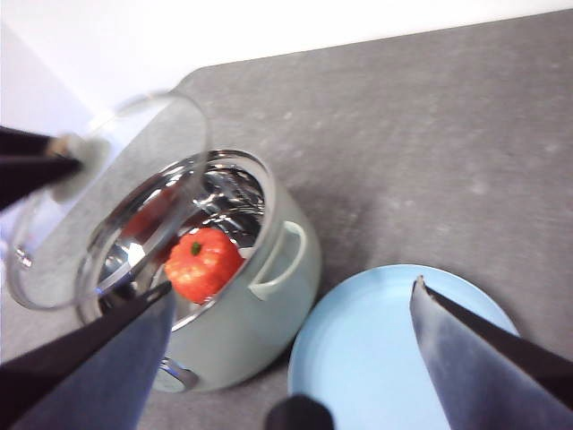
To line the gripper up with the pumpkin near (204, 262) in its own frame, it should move 8.9 centimeters left and 12.0 centimeters down.
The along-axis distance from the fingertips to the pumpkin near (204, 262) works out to 24.5 centimeters.
